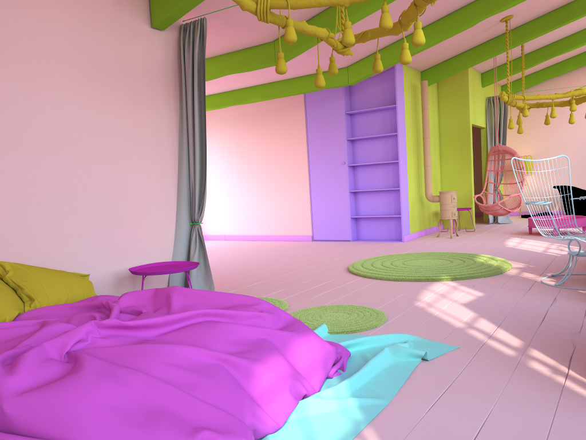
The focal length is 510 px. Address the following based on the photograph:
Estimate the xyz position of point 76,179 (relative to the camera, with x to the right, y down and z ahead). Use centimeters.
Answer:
(-178, -39, 418)

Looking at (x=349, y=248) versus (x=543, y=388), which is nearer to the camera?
(x=543, y=388)

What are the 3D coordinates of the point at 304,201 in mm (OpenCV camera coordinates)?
(216, -473, 9806)

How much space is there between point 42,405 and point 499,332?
9.32 ft

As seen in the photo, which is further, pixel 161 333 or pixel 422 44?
pixel 422 44

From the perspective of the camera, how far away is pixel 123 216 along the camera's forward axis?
15.0 feet

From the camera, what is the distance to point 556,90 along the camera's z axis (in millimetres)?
12045

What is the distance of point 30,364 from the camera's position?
6.57 feet

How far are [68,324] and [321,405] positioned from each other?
1.37 metres

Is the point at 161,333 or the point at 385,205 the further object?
the point at 385,205

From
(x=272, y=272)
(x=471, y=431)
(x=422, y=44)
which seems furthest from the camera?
(x=272, y=272)

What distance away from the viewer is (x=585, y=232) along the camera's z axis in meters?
5.07

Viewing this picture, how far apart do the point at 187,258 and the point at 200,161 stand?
3.24 feet

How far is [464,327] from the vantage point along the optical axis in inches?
142

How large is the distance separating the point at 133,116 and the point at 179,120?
57cm

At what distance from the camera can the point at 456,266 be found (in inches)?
227

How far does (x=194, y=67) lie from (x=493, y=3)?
441 cm

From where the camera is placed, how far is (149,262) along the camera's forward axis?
15.8 ft

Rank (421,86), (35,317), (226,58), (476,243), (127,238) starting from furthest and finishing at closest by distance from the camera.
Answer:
1. (421,86)
2. (476,243)
3. (226,58)
4. (127,238)
5. (35,317)

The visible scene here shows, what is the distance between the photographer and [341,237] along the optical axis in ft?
30.8

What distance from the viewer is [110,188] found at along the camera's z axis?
175 inches

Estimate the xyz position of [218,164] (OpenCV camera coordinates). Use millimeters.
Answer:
(-1608, -1328, 10928)

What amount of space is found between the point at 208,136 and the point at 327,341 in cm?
858
